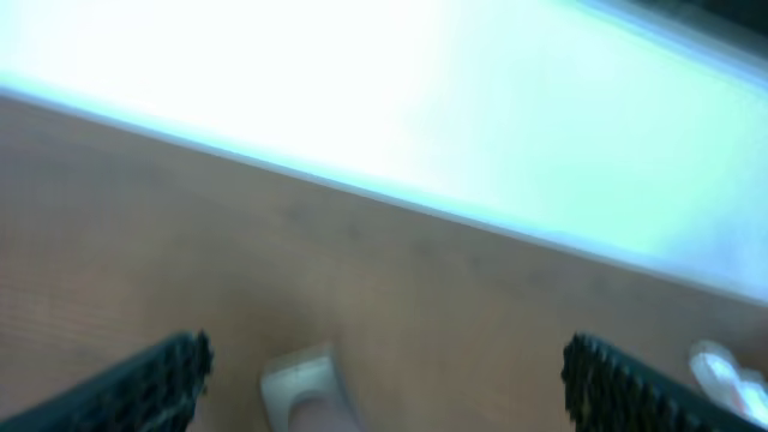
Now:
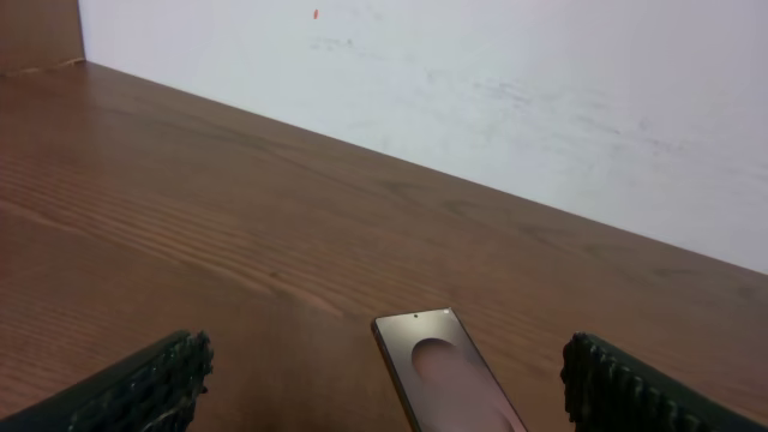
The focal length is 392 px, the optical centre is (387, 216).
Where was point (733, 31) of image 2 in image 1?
[603, 58]
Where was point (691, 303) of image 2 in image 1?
[549, 293]
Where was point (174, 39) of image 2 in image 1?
[40, 34]
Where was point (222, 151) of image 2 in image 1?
[114, 177]
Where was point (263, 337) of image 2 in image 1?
hidden
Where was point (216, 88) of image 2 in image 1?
[102, 88]
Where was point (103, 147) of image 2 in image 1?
out of view
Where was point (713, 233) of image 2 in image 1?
[585, 220]
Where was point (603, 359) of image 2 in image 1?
on the gripper
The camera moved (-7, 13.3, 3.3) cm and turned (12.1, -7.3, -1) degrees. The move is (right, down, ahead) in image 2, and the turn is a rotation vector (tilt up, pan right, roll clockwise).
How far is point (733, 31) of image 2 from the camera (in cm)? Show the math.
Same point in image 1: (603, 58)
Lens distortion: small
Without the rotation = (603, 58) rotated by (-12.1, 7.3, 1) degrees = (659, 144)
Shift in y = 144 - 31 = 113 px
Pixels from centre = 144 - 216 = -72 px
Depth = (focal length * move down - pixels from centre * move ahead) / shift = (392 * 13.3 - (-72) * 3.3) / 113 = (5213.6 - (-237.6)) / 113 = 5451.2 / 113 = 48.2 cm
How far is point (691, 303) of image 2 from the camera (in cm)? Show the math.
Same point in image 1: (549, 293)
Lens distortion: small
Without the rotation = (549, 293) rotated by (-12.1, 7.3, 1) degrees = (623, 397)
Shift in y = 397 - 303 = 94 px
Pixels from centre = 397 - 216 = 181 px
Depth = (focal length * move down - pixels from centre * move ahead) / shift = (392 * 13.3 - 181 * 3.3) / 94 = (5213.6 - 597.3) / 94 = 4616.3 / 94 = 49.1 cm
